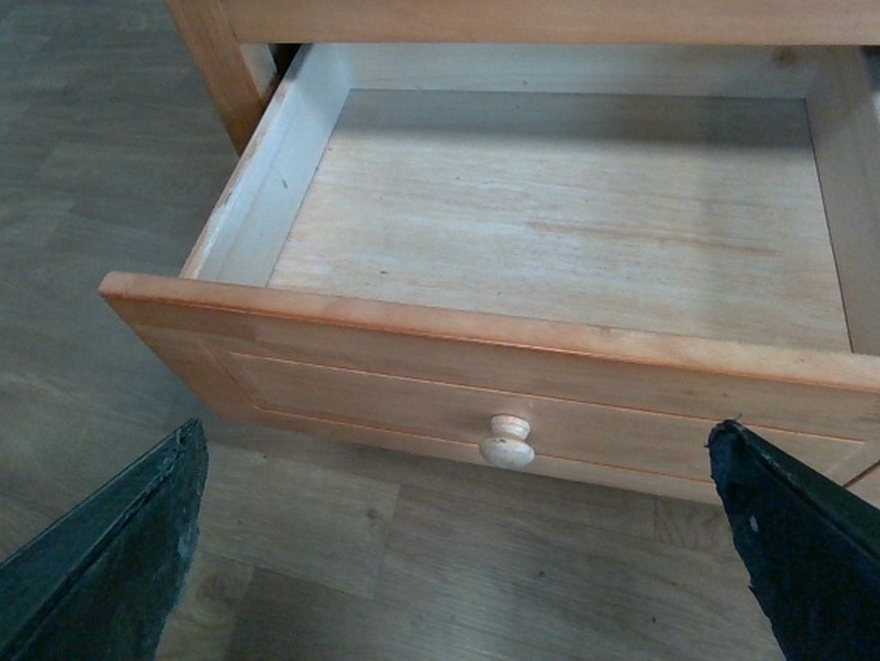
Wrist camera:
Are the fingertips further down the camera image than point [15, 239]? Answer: Yep.
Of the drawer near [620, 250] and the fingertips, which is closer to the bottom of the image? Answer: The fingertips are closer to the bottom edge than the drawer near [620, 250].
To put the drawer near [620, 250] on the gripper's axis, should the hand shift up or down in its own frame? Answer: Shift down.
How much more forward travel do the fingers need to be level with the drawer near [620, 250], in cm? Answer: 26.1 cm.
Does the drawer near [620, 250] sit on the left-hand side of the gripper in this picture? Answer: Nope
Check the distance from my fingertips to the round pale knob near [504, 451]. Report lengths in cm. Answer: It measures 18.0 cm.
